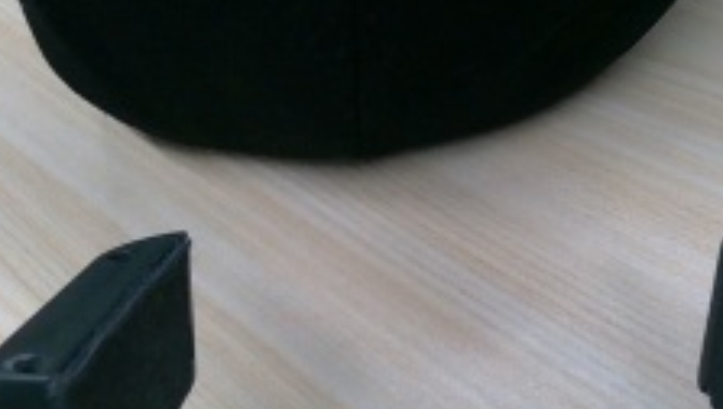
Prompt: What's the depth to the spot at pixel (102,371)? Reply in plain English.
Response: The estimated depth of the spot at pixel (102,371) from the camera is 6.9 cm.

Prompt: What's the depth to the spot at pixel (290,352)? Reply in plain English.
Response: The estimated depth of the spot at pixel (290,352) from the camera is 14.2 cm.

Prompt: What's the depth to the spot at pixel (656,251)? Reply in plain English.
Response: The estimated depth of the spot at pixel (656,251) from the camera is 14.6 cm.

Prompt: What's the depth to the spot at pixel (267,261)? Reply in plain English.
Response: The estimated depth of the spot at pixel (267,261) from the camera is 15.7 cm.

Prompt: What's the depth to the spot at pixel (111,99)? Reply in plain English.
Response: The estimated depth of the spot at pixel (111,99) from the camera is 16.3 cm.

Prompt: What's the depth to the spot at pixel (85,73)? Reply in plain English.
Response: The estimated depth of the spot at pixel (85,73) from the camera is 15.8 cm.

